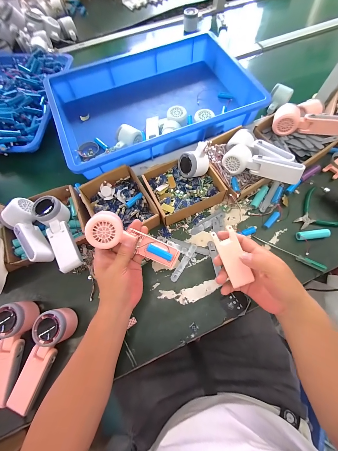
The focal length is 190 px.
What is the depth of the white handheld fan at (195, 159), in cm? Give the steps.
Edge pixels: (200, 141), (199, 176)
Actual size ≈ 8.4 cm
Size in the image = √((200 − 199)² + (176 − 141)²) = 35 px
Distance from the camera = focal length × actual size ÷ size in the image = 190 × 8.4 ÷ 35 = 45.6 cm
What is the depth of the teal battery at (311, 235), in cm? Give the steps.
Edge pixels: (295, 237), (331, 232)
Actual size ≈ 8.0 cm
Size in the image = √((331 − 295)² + (237 − 232)²) = 36 px
Distance from the camera = focal length × actual size ÷ size in the image = 190 × 8.0 ÷ 36 = 42.2 cm
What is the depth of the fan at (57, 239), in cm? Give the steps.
Edge pixels: (43, 196), (77, 268)
Actual size ≈ 16.7 cm
Size in the image = √((77 − 43)² + (268 − 196)²) = 80 px
Distance from the camera = focal length × actual size ÷ size in the image = 190 × 16.7 ÷ 80 = 39.7 cm
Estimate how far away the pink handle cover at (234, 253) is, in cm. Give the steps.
Edge pixels: (213, 231), (237, 288)
Actual size ≈ 10.7 cm
Size in the image = √((237 − 213)² + (288 − 231)²) = 62 px
Distance from the camera = focal length × actual size ÷ size in the image = 190 × 10.7 ÷ 62 = 32.8 cm
